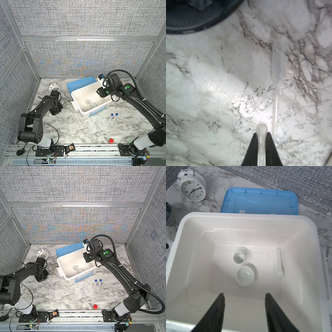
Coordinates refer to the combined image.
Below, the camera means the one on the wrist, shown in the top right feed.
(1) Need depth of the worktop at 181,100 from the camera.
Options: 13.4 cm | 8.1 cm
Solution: 13.4 cm
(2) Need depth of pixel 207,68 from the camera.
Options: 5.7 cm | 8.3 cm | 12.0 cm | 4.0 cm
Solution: 12.0 cm
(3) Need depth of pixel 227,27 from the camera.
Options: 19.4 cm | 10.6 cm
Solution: 10.6 cm
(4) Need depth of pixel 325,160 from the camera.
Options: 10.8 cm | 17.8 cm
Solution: 17.8 cm
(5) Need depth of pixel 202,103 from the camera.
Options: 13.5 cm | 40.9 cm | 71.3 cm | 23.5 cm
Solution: 13.5 cm
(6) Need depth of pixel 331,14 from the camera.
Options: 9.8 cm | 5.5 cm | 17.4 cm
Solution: 9.8 cm
